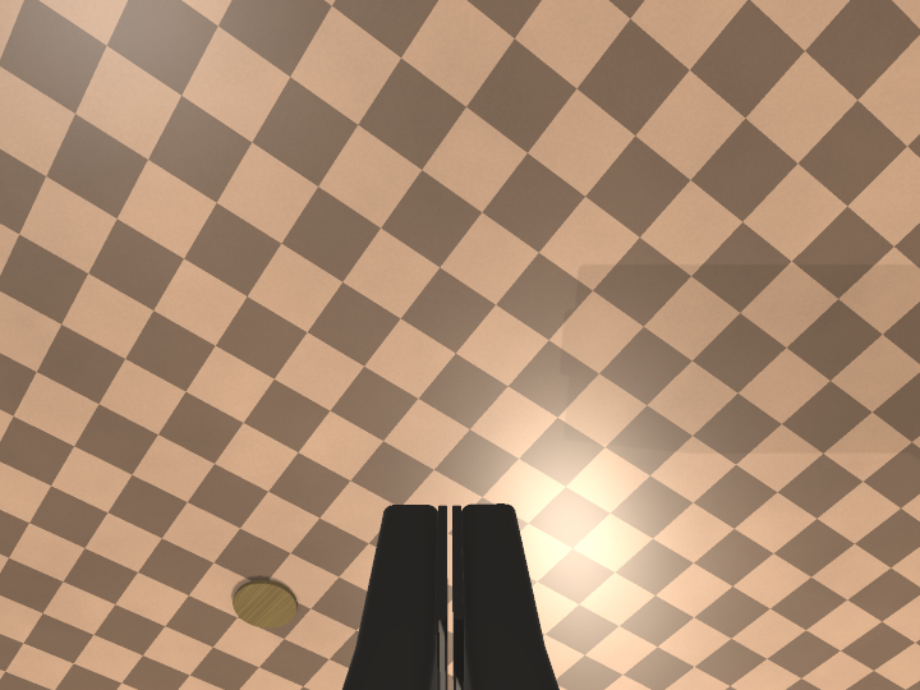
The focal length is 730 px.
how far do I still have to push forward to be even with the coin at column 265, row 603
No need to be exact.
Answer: 83 mm
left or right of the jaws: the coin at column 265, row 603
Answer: left
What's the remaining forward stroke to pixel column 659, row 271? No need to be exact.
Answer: 84 mm
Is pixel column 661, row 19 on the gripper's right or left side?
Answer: right
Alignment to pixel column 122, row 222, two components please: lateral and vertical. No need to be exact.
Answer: left by 86 mm, then up by 34 mm
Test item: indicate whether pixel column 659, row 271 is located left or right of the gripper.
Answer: right
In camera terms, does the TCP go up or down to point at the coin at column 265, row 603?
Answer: down
